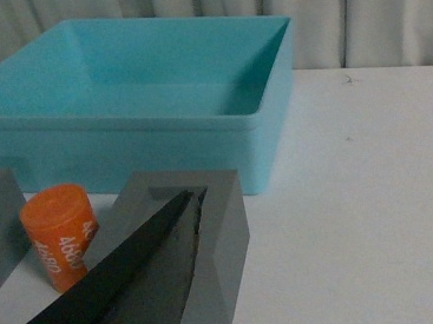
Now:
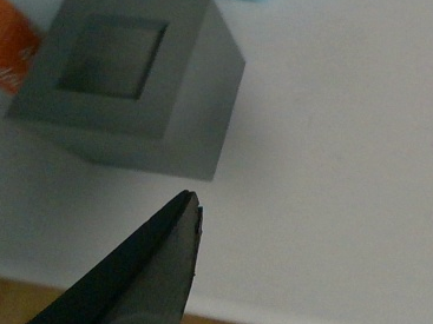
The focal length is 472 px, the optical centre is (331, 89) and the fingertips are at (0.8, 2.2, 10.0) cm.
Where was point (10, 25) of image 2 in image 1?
[82, 203]
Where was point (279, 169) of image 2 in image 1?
[286, 307]
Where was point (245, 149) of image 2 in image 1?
[257, 296]
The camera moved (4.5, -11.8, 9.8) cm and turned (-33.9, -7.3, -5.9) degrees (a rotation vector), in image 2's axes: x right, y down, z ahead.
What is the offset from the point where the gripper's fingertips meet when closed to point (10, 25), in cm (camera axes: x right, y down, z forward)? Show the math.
Same point in image 1: (82, 203)
Lens distortion: small
Corrected for the turn = (82, 203) rotated by (33.9, 7.3, 5.9) degrees = (150, -108)
Shift in x = 150 - 10 = 140 px
Pixels from centre = 150 - 331 = -181 px
Depth = (focal length · move right - pixels from centre · move ahead) / shift = (472 · 4.5 - (-181) · 9.8) / 140 = (2124 - (-1773.8)) / 140 = 3897.8 / 140 = 27.8 cm
Right of the camera ≈ -19.2 cm
Down from the camera ≈ -3.8 cm
Offset = (right, down, depth) - fingertips = (-19.2, -3.8, 27.8) - (0.8, 2.2, 10.0) = (-20.0, -6.0, 17.8) cm
Is that point where the fingertips would close? no
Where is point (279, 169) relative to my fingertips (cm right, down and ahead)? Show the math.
Same point in image 1: (286, 307)
Lens distortion: small
Corrected for the turn = (286, 307) rotated by (33.9, 7.3, 5.9) degrees = (343, 11)
Shift in y = 11 - 169 = -158 px
Pixels from centre = 11 - 89 = -78 px
Depth = (focal length · move down - pixels from centre · move ahead) / shift = (472 · (-11.8) - (-78) · 9.8) / (-158) = (-5569.6 - (-764.4)) / (-158) = -4805.2 / (-158) = 30.4 cm
Right of the camera = (x - centre x) · depth / focal length = (279 - 331) · 30.4 / 472 = -3.3 cm
Down from the camera = (y - centre y) · depth / focal length = (169 - 89) · 30.4 / 472 = 5.2 cm
Offset = (right, down, depth) - fingertips = (-3.3, 5.2, 30.4) - (0.8, 2.2, 10.0) = (-4.1, 3.0, 20.4) cm
Is that point where the fingertips would close? no
